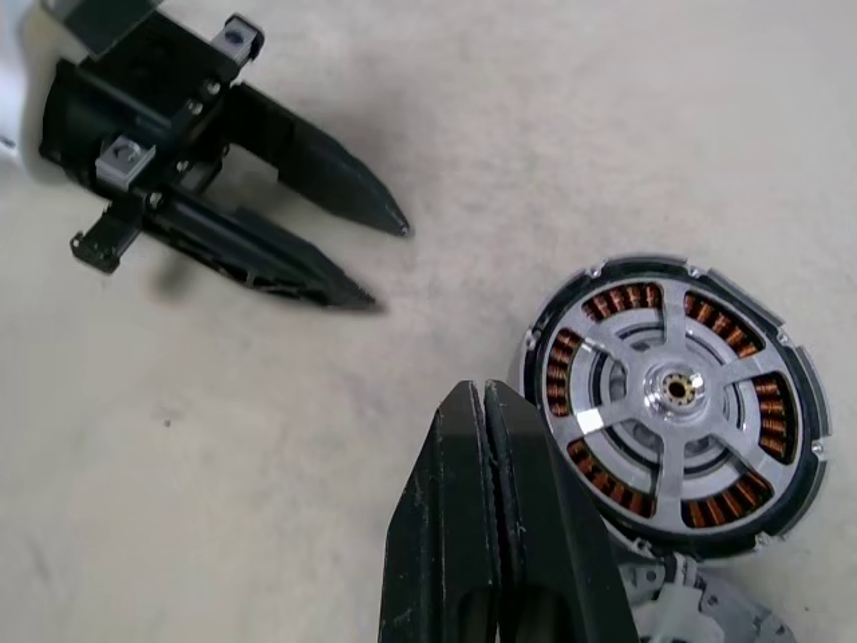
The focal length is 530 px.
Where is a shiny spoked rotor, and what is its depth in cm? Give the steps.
Pixel: (676, 395)
Edge pixels: (593, 269), (772, 536)
Size in the image = √((772 - 593)² + (536 - 269)²) = 321 px
Physical size ≈ 8.6 cm
Depth = focal length × physical size / size in the image = 530 × 8.6 / 321 = 14.2 cm
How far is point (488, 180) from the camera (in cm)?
21.0
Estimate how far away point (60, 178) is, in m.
0.160
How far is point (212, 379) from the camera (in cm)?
17.1
